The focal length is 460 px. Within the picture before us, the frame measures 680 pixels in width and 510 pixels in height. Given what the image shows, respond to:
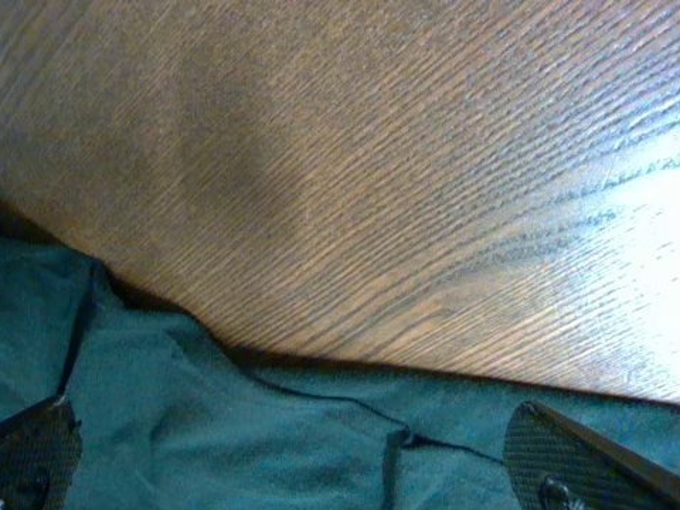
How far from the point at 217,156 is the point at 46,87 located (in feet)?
0.250

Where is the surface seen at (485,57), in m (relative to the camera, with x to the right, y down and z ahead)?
(0.045, -0.063, 0.150)

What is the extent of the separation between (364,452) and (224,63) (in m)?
0.169

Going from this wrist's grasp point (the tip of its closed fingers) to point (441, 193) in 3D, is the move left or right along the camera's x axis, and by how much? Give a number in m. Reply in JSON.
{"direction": "right", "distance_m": 0.045}

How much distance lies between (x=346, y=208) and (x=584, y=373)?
10.8cm

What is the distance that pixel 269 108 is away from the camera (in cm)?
16.3

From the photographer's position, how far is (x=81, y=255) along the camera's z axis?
0.192m

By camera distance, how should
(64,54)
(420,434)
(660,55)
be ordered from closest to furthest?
(660,55), (64,54), (420,434)

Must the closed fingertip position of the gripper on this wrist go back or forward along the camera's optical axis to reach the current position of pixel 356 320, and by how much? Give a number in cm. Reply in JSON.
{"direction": "forward", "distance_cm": 9.1}

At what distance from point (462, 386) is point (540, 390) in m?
0.029

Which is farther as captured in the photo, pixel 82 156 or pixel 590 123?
pixel 82 156

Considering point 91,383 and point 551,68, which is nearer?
point 551,68

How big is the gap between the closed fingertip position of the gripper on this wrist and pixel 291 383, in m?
0.106

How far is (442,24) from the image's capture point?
148mm

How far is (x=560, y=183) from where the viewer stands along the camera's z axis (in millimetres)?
160

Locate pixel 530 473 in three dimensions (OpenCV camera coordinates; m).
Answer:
(0.036, 0.041, 0.091)

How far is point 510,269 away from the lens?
6.74 inches

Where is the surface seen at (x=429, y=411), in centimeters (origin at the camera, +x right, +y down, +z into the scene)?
(3.6, 6.4, 19.3)

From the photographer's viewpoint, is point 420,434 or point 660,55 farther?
point 420,434

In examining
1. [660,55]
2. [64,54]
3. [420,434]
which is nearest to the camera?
[660,55]

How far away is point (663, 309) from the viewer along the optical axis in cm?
16.9

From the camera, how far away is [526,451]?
9.2 cm

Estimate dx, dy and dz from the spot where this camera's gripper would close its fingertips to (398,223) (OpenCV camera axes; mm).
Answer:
(31, -46, 76)

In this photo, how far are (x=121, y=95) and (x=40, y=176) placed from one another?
0.178 feet

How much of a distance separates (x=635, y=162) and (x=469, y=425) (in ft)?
0.372

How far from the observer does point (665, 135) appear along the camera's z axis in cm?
15.1

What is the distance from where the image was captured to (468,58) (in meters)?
0.151
